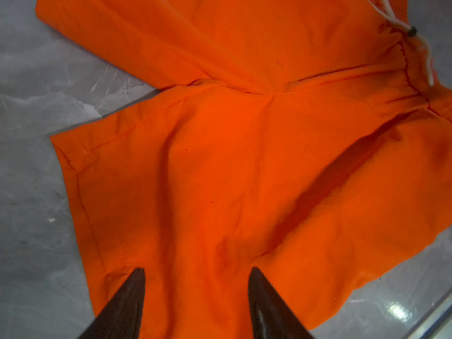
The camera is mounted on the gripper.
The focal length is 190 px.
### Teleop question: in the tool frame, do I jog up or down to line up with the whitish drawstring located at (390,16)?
up

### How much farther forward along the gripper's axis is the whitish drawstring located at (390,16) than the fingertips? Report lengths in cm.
27.8

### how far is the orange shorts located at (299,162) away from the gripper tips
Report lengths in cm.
20.3

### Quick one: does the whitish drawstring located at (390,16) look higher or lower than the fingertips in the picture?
Higher.

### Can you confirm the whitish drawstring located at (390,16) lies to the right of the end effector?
Yes.

